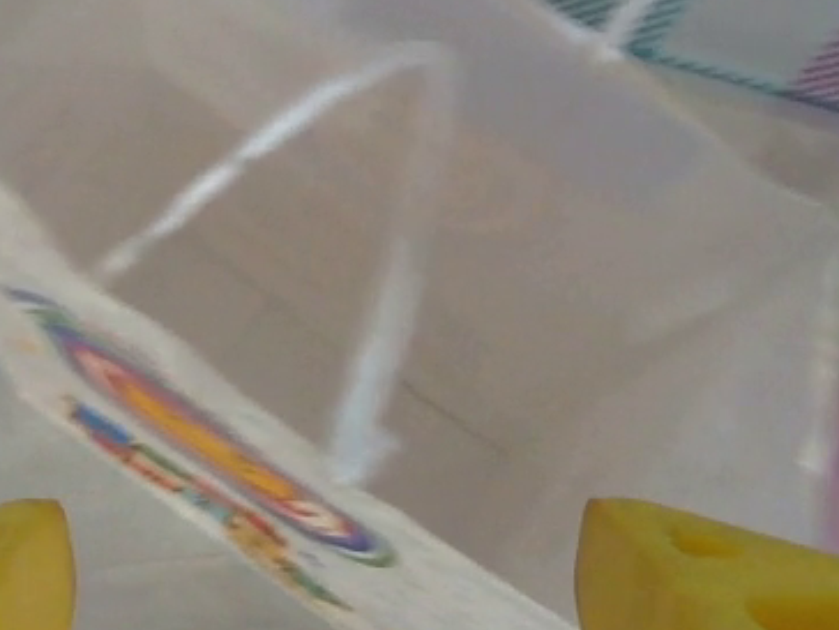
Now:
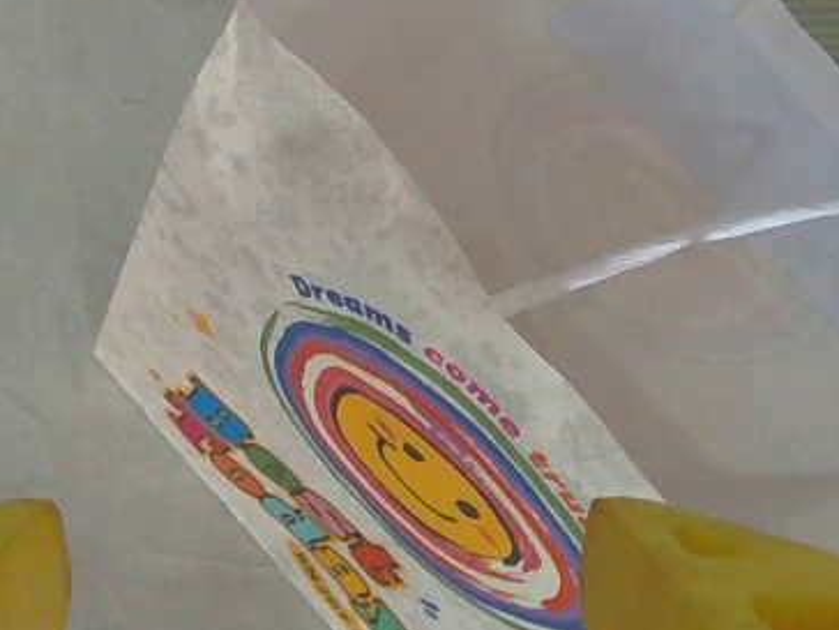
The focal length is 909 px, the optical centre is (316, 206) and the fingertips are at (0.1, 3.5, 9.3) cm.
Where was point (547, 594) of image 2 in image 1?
[331, 520]
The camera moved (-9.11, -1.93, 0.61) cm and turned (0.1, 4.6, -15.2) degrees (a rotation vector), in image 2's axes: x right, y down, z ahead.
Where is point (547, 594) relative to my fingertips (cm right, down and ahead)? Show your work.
Match in image 1: (331, 520)
Lens distortion: small
Corrected for the turn = (331, 520) rotated by (-0.1, -4.6, 15.2) degrees = (175, 507)
Disparity in x = 175 - 547 = -372 px
Pixels from centre = 175 - 316 = -141 px
Depth = (focal length * move right - pixels from centre * move ahead) / disparity = (909 * (-9.11) - (-141) * 0.61) / (-372) = (-8280.99 - (-86.01)) / (-372) = -8194.98 / (-372) = 22.0 cm
Right of the camera = (x - centre x) * depth / focal length = (547 - 316) * 22.0 / 909 = 5.6 cm
Down from the camera = (y - centre y) * depth / focal length = (594 - 206) * 22.0 / 909 = 9.4 cm
From the fingertips = (right, down, depth) - fingertips = (5.6, 9.4, 22.0) - (0.1, 3.5, 9.3) = (5.5, 5.9, 12.7) cm
Between the fingers? no
